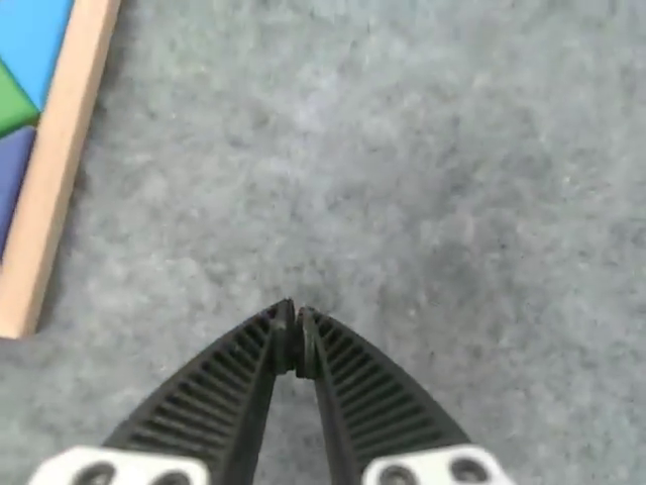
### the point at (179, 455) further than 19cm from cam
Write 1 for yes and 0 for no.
0

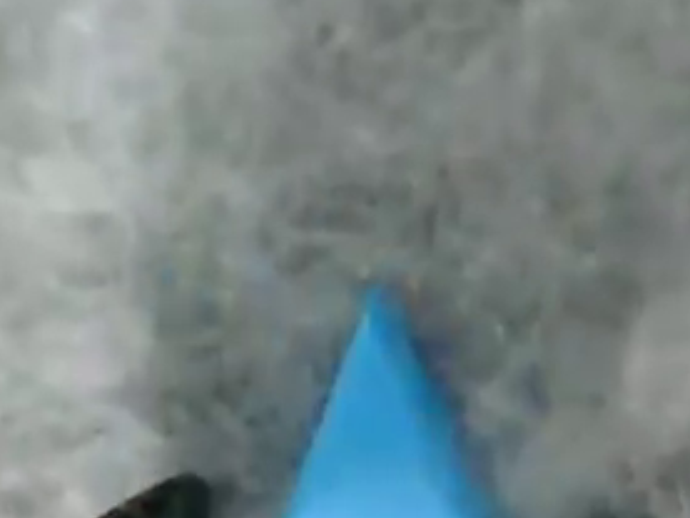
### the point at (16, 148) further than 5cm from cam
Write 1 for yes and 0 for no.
1

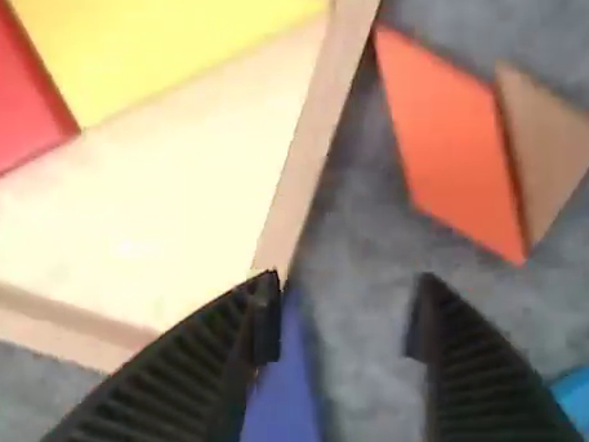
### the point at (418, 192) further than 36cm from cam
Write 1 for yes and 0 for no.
0

